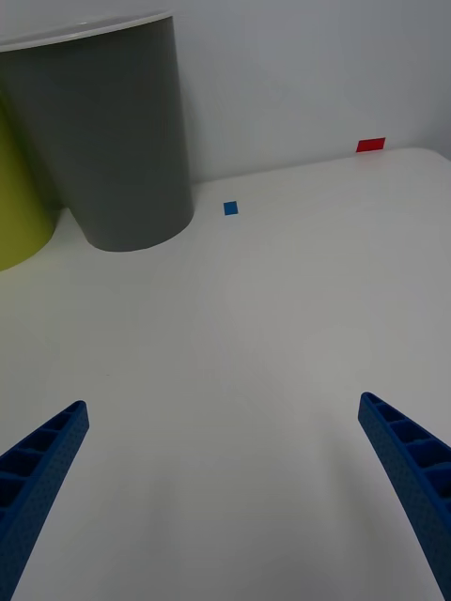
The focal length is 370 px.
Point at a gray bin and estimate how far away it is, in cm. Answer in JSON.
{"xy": [108, 131], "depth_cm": 39.0}
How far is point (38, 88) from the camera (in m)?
0.362
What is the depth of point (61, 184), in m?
0.451
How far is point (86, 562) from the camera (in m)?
0.236
